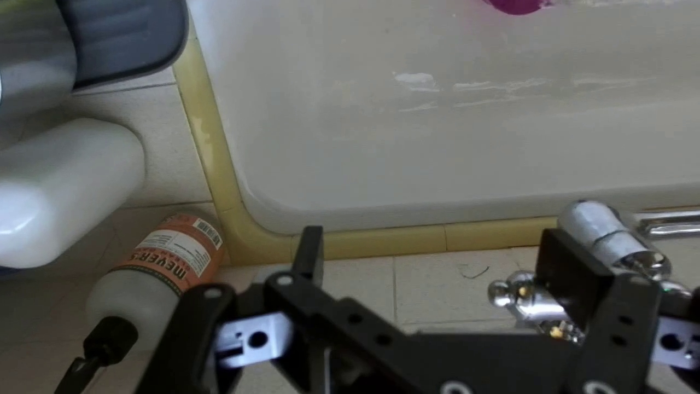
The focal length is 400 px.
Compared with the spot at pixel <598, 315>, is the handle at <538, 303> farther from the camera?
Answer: yes
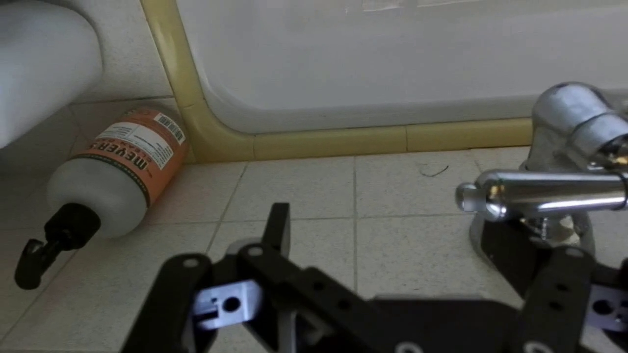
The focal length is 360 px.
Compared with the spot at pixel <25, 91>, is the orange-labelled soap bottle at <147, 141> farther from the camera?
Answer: yes
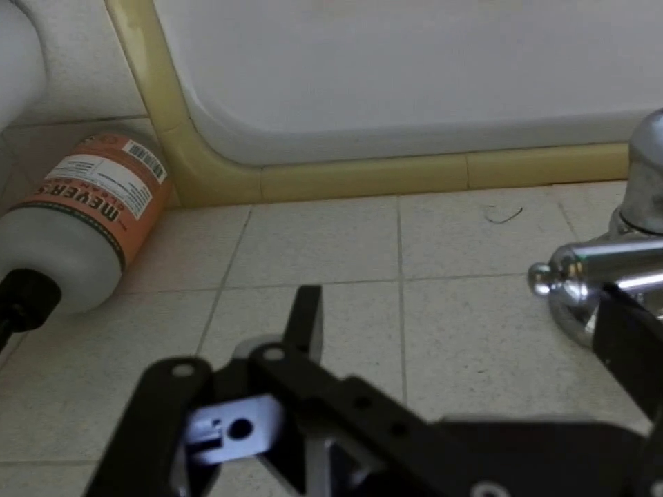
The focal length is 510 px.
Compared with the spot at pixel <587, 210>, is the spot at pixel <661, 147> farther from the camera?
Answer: no
